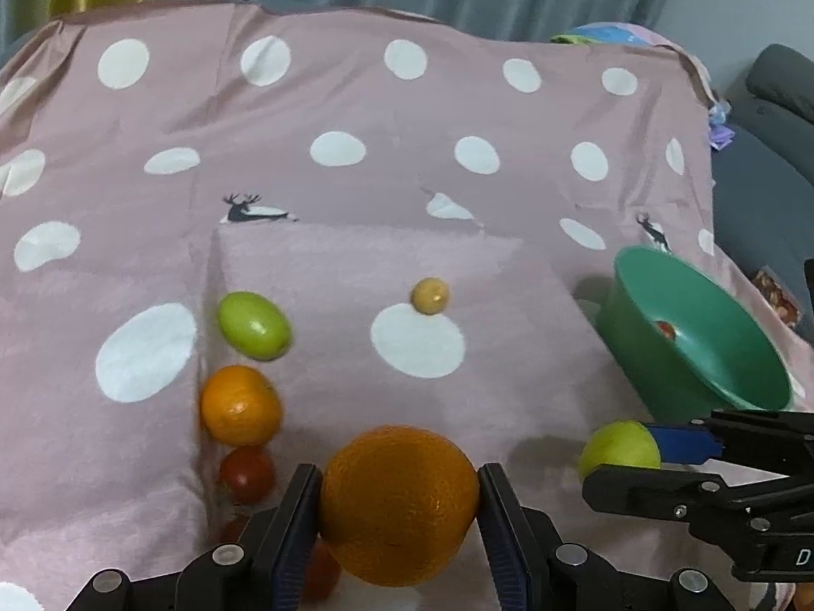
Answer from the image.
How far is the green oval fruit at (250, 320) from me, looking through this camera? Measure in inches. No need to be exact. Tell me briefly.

Maybe 9 in.

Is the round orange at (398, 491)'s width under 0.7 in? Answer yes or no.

No.

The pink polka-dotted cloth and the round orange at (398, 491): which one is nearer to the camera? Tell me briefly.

Going with the round orange.

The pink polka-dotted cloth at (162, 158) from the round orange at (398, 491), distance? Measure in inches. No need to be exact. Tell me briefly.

Estimated: 20 in.

